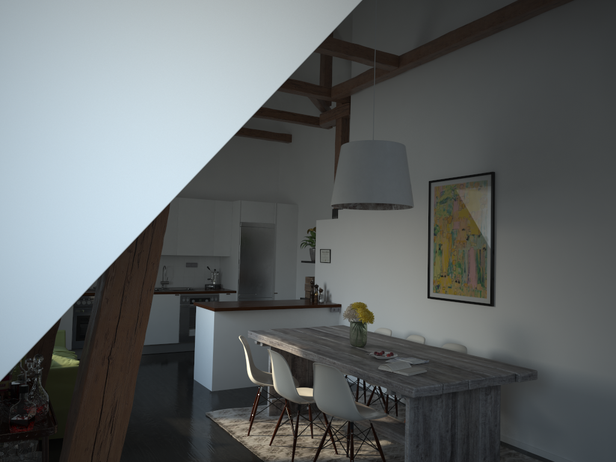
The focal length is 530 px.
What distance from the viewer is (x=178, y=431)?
15.0 feet

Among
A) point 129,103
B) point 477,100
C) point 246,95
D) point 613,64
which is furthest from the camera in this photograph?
point 477,100

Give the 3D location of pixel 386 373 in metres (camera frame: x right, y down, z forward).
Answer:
(0.51, 0.93, 3.46)

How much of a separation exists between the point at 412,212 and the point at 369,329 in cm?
150

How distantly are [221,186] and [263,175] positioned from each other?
0.82 metres

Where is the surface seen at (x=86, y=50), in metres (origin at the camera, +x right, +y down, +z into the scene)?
(-0.45, -0.37, 1.09)

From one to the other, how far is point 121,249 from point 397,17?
18.4 feet

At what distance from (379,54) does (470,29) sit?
3.25 ft

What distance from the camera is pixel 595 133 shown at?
12.9 ft

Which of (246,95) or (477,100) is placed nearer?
(246,95)

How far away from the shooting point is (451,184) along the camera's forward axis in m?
5.12

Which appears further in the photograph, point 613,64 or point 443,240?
point 443,240

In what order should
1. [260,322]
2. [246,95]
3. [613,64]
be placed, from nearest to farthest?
[246,95], [613,64], [260,322]

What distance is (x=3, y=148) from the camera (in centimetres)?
101

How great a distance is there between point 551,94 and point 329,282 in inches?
143

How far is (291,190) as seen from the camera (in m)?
9.34

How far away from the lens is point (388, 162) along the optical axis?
13.8 ft

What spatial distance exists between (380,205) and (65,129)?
390 centimetres

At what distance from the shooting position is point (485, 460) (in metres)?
3.69

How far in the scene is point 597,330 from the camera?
3.85m

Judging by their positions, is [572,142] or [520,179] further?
[520,179]

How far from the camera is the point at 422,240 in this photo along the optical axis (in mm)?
5479

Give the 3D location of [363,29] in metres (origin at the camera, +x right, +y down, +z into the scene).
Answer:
(0.68, -2.48, 6.55)
